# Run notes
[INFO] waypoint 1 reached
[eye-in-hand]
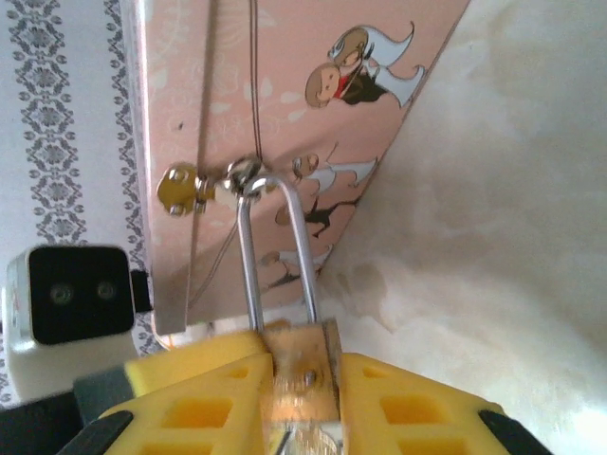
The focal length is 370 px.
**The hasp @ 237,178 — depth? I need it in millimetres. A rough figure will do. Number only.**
113

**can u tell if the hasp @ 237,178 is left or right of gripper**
left

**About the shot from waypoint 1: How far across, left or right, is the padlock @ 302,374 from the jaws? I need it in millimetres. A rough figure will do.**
left 2

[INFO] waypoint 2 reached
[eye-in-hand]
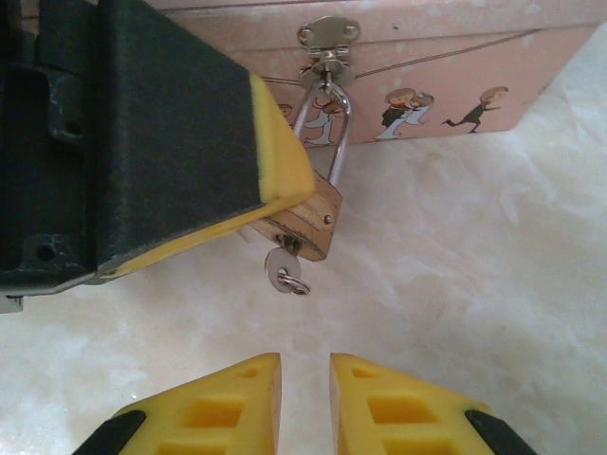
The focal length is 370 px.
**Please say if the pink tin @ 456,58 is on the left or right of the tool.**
right

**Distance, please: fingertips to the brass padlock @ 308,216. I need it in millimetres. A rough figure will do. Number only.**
49

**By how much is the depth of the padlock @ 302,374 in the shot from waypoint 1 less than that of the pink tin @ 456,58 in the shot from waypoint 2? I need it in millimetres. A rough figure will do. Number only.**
55

